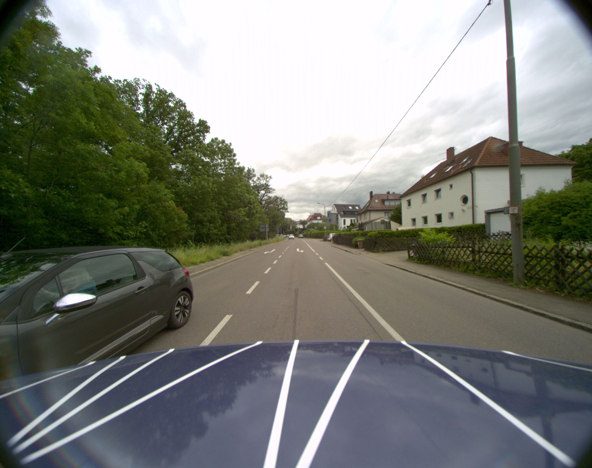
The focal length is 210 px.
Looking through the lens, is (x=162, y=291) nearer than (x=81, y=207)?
Yes

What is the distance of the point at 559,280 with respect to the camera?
467 centimetres

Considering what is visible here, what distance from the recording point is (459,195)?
67.8 ft

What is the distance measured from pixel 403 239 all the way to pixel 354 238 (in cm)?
624

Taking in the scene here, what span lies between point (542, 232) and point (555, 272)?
5267 mm

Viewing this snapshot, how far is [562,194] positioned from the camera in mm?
7732

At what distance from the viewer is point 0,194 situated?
6914 mm

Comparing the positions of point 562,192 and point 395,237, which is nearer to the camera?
point 562,192

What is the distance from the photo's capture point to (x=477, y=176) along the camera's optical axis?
732 inches

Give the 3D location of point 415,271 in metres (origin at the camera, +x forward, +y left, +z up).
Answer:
(8.59, -4.90, -1.46)

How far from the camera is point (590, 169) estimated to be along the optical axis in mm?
30501

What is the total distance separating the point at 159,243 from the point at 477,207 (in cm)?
2688

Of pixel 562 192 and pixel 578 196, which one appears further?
pixel 562 192

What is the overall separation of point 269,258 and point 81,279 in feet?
38.9

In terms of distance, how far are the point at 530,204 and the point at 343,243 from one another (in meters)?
18.9

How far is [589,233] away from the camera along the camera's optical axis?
22.6 feet

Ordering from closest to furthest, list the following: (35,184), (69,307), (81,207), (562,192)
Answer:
(69,307), (562,192), (35,184), (81,207)

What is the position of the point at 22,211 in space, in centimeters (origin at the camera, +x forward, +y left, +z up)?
(769, 1015, 93)

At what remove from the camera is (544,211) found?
27.7 ft

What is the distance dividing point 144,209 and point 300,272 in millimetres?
12996

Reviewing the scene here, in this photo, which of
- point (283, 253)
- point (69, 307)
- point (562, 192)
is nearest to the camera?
point (69, 307)

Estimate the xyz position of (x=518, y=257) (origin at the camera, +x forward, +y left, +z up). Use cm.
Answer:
(529, -562, -53)

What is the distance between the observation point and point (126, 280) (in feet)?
8.75
